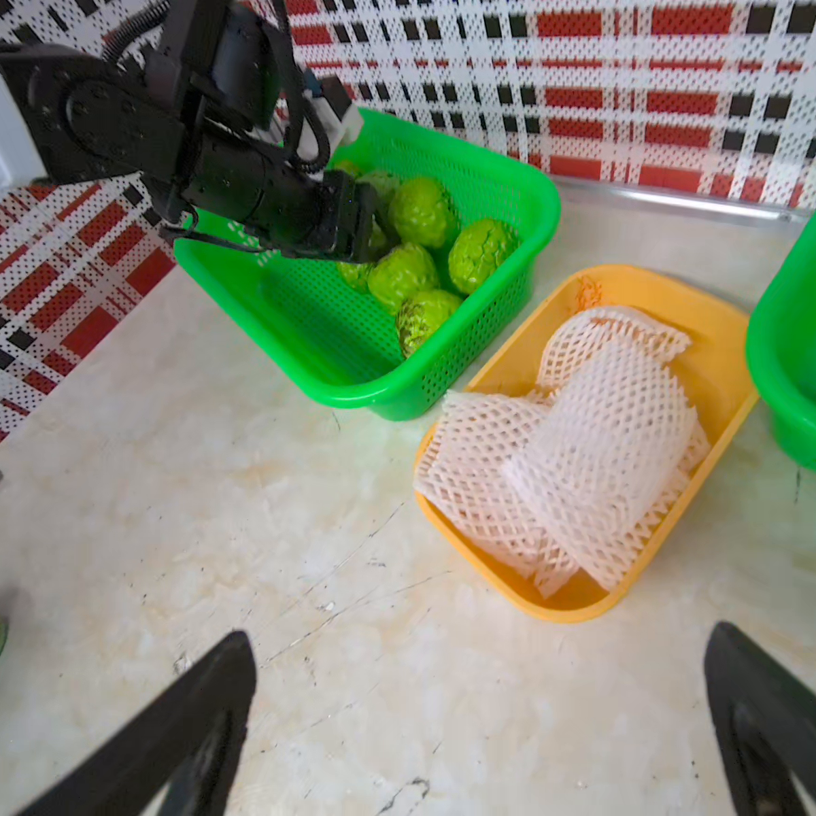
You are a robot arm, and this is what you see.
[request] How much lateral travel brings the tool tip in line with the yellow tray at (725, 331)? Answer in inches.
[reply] right: 7.1
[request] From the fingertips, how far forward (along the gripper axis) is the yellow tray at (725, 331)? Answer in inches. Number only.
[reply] 9.9
